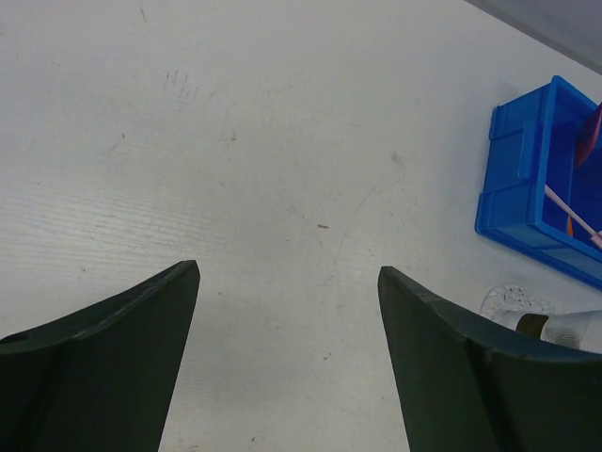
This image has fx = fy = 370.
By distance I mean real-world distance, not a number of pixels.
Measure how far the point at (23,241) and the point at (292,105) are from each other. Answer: I get 26.4 cm.
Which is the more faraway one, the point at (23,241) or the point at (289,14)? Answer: The point at (289,14).
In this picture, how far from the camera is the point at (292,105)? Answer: The depth is 38.0 cm.
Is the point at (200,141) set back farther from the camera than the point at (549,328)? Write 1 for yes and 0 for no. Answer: 0
